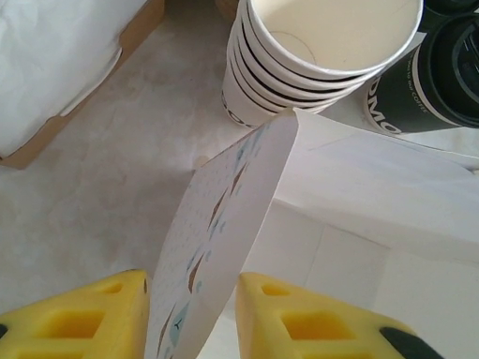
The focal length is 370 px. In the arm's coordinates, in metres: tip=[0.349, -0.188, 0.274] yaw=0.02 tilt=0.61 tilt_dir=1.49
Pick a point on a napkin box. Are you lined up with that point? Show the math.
Napkin box: at (150, 16)
Going straight down, the gripper lands at: (172, 232)
Offset right in the image ≈ -0.024 m
Offset up in the image ≈ 0.196 m
Image right, in the arm's axes = (cos(yaw), sin(yaw)) = (cos(0.02), sin(0.02)) = (1.000, 0.020)
Image up, in the arm's axes = (-sin(yaw), cos(yaw)) = (-0.020, 1.000)
Move = offset right × image right + offset up × image up = -0.024 × (1.000, 0.020) + 0.196 × (-0.020, 1.000) = (-0.028, 0.196) m
Target = tip + move = (0.349, -0.188) + (-0.028, 0.196) = (0.321, 0.008) m
Length of the move = √((-0.028)² + 0.196²) = 0.198 m
Lined up (within 0.02 m)? 0.198 ≥ 0.02, so no
